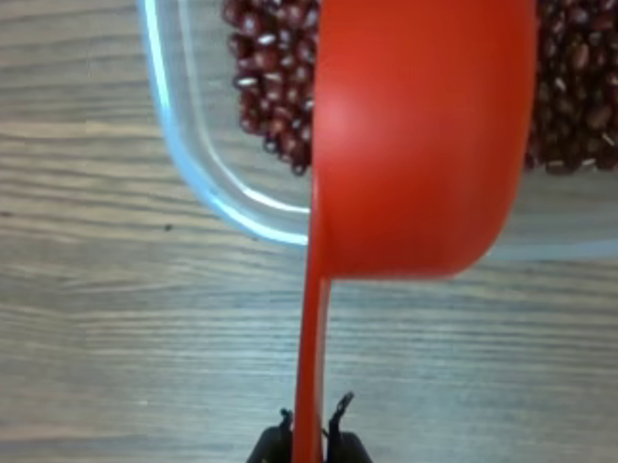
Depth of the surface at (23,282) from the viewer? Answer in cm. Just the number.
29.5
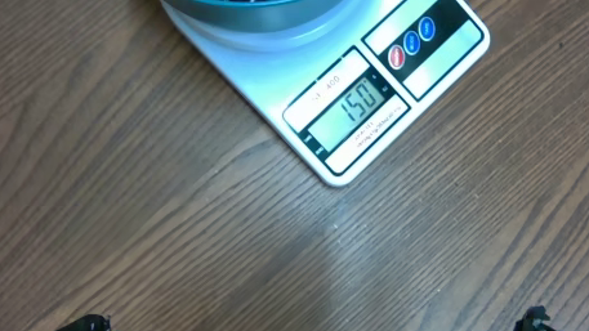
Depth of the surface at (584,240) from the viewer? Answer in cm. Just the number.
26.8
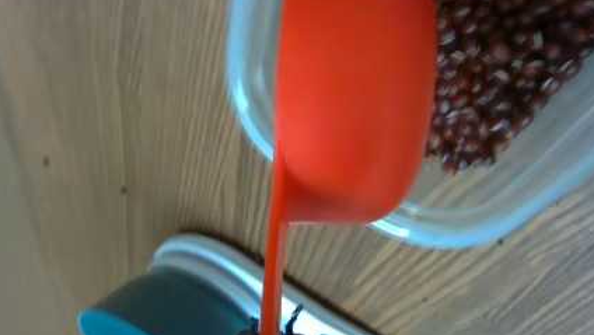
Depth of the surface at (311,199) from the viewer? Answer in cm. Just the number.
9.5
